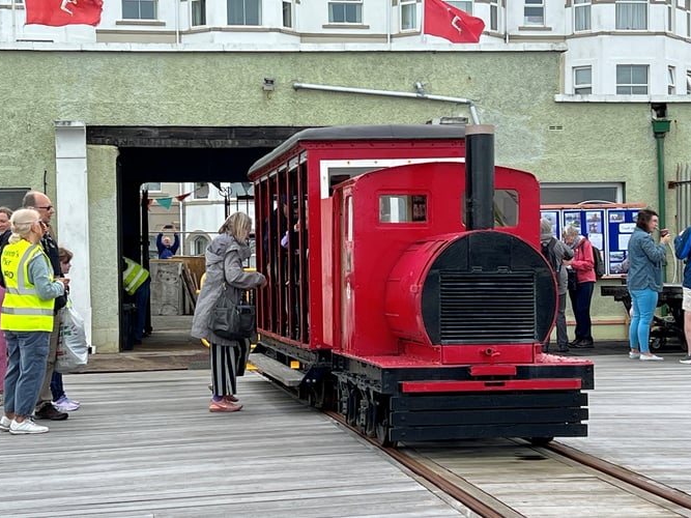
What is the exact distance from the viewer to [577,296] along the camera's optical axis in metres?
17.9

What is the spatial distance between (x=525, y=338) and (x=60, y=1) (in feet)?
41.3

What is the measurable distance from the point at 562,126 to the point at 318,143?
8.53m

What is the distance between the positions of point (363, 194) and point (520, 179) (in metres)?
1.22

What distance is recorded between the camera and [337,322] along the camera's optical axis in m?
10.5

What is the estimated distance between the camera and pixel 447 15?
21.1 metres

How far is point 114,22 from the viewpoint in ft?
149

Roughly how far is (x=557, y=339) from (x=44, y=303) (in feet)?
27.8

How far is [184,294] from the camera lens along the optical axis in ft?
102

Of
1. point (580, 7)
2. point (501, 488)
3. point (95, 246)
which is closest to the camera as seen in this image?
point (501, 488)

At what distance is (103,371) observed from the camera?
1587 cm

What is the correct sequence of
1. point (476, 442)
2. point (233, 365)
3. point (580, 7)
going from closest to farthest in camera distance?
point (476, 442), point (233, 365), point (580, 7)

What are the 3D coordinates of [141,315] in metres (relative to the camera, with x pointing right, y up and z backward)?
(-3.30, -0.91, -20.79)

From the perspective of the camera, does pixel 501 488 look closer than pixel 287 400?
Yes

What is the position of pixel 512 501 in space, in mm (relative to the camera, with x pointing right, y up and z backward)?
(914, -1331, -7042)

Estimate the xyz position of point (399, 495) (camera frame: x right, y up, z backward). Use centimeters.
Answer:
(31, -135, -732)

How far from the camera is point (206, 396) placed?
1307 cm

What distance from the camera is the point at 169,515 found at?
6934 millimetres

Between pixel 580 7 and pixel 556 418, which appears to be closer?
pixel 556 418

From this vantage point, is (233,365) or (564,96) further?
(564,96)

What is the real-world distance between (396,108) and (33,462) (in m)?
10.4

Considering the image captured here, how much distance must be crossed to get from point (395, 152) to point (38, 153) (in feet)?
26.9

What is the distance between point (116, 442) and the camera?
9814mm
